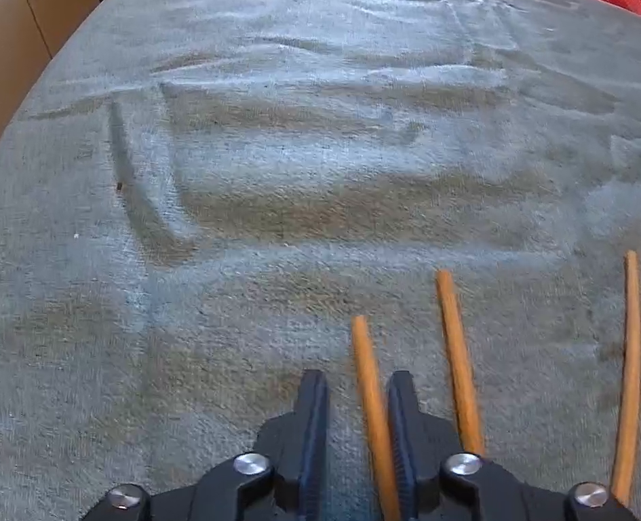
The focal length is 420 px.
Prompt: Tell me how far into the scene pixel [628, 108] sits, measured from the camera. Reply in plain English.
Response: 0.204 metres or so.

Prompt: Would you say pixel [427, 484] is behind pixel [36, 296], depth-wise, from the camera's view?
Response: No.

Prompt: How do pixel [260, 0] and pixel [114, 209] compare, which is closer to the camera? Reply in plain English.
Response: Pixel [114, 209] is closest.

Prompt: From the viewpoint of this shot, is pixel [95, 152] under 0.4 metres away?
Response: Yes.

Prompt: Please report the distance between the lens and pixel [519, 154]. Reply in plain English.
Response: I'd estimate 0.177 metres.

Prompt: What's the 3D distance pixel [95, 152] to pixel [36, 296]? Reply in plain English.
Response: I get 0.076 metres.

